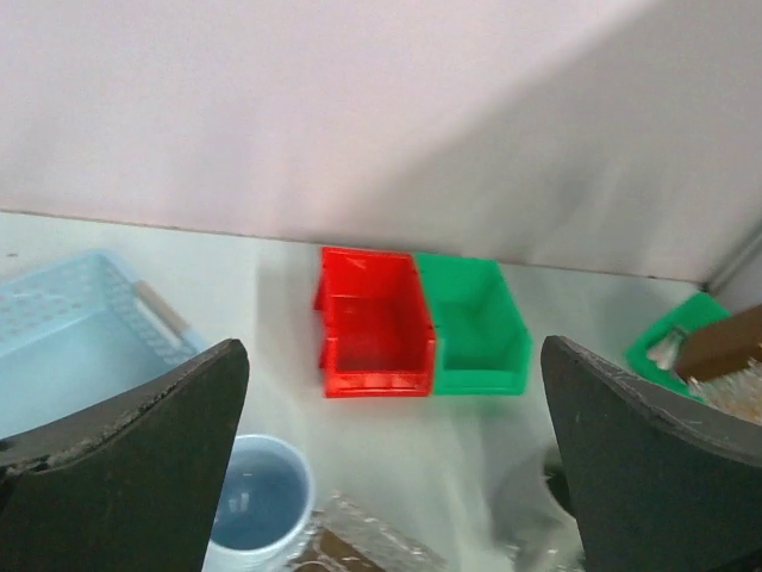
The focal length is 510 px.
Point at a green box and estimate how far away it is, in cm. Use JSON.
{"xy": [485, 340], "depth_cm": 68.5}
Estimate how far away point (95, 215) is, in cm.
67.1
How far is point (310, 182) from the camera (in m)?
0.690
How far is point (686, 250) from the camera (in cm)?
90.7
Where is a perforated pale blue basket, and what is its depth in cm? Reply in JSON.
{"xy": [18, 354], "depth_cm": 50.8}
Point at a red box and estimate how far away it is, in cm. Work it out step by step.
Pixel: (382, 339)
Opposite edges: (323, 322), (431, 320)
Apparent size = √((431 - 323)² + (322 - 320)²) = 108 px
Physical size ≈ 12.4 cm
Distance from the camera = focal length × physical size / apparent size = 510 × 12.4 / 108 = 58.6 cm
